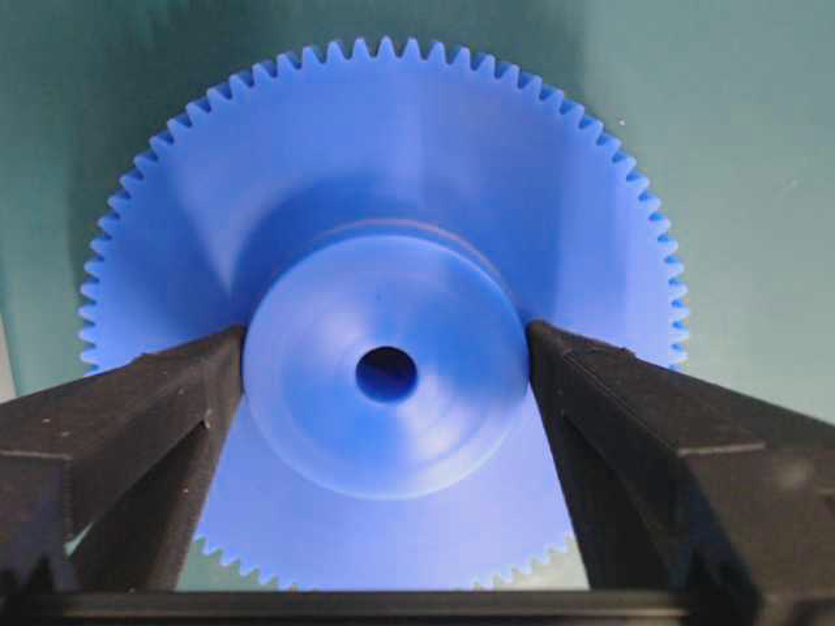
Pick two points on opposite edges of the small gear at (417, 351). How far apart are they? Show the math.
Real size ≈ 12.9 cm
Opposite edges: (240, 73), (544, 552)
Apparent size = √((544 − 240)² + (552 − 73)²) = 567 px
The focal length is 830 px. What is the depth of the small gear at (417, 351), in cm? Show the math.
Distance from the camera = focal length × real size ÷ apparent size = 830 × 12.9 ÷ 567 = 18.9 cm
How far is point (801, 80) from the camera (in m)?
0.181
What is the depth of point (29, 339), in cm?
19.3
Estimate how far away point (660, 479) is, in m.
0.105
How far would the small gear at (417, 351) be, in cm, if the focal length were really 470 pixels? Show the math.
Distance from the camera = focal length × real size ÷ apparent size = 470 × 12.9 ÷ 567 = 10.7 cm
